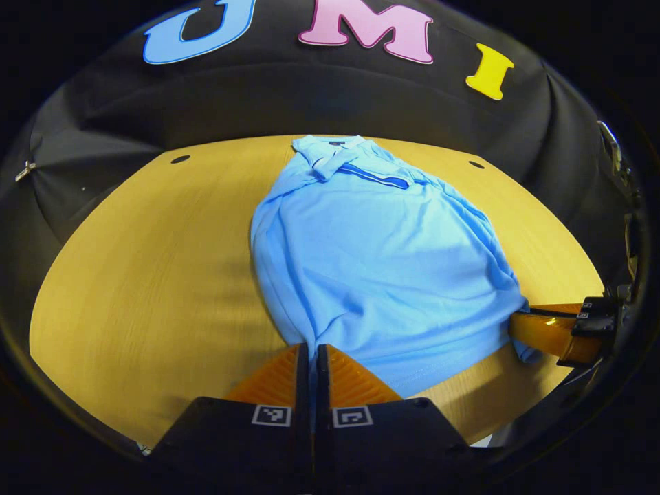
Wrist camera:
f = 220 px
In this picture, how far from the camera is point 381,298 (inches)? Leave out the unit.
6.9
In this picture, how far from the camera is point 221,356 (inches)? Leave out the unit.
5.1
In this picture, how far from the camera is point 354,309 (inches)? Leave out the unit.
6.6
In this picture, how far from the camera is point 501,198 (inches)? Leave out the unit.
14.7
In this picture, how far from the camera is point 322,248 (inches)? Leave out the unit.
8.5
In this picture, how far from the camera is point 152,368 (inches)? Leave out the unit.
4.1
